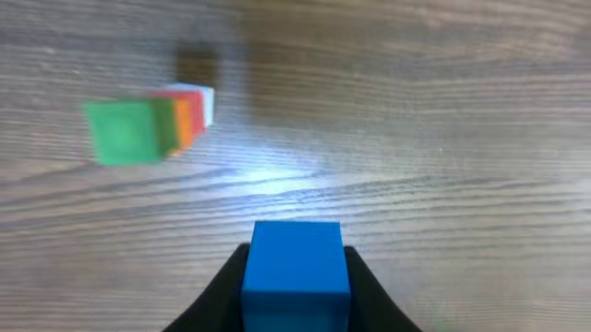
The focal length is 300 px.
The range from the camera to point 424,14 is 20.6 cm.
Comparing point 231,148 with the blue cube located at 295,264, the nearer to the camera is the blue cube located at 295,264.
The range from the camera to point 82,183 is 23.8 cm.
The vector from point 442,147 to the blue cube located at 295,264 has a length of 20.0 cm.
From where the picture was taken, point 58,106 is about 21.8 cm away.
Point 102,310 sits 27.6 cm from the camera.
